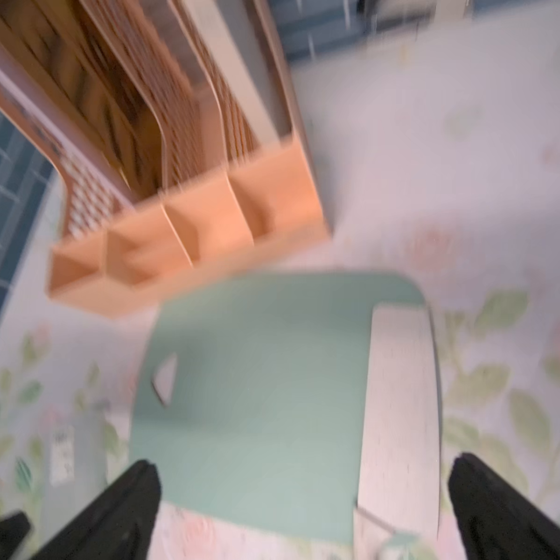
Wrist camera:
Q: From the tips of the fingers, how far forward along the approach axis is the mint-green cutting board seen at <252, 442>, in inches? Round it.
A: Roughly 6 in ahead of the tips.
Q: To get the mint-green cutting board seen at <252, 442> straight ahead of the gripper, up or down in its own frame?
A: Go down.
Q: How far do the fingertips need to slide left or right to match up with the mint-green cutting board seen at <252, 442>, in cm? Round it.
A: Close to 5 cm to the left.
